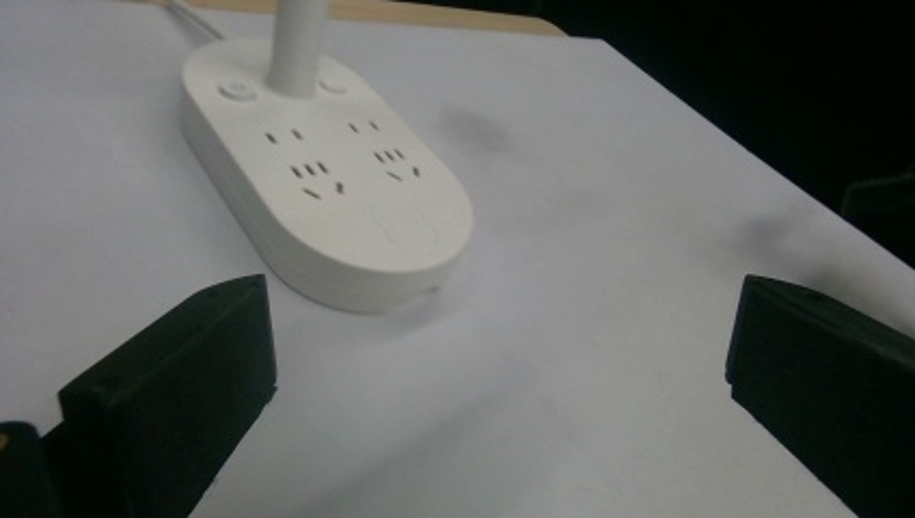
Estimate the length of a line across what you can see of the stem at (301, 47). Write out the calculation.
Actual size ≈ 2.2 cm
Endpoints: (273, 43), (320, 50)
Size in pixels = sqrt((320 - 273)^2 + (50 - 43)^2) = 48 px
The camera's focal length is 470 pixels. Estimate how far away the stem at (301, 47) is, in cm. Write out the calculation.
Depth = focal length * actual size / size in pixels = 470 * 2.2 / 48 = 21.5 cm
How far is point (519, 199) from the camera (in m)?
0.31
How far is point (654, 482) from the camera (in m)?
0.20
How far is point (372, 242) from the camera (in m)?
0.19
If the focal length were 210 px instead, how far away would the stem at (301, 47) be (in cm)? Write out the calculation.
Depth = focal length * actual size / size in pixels = 210 * 2.2 / 48 = 9.6 cm
